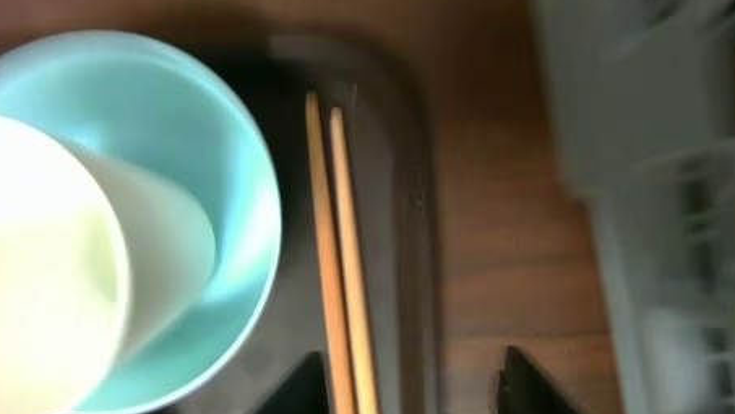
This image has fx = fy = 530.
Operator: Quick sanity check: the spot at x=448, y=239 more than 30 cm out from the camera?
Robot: No
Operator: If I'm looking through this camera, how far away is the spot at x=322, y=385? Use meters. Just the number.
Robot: 0.092
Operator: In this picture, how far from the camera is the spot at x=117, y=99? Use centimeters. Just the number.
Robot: 18.7
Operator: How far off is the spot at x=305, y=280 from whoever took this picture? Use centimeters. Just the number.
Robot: 21.2
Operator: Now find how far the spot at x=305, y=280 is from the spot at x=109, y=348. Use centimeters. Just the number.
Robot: 9.2
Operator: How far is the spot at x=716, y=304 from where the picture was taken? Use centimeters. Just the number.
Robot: 18.2
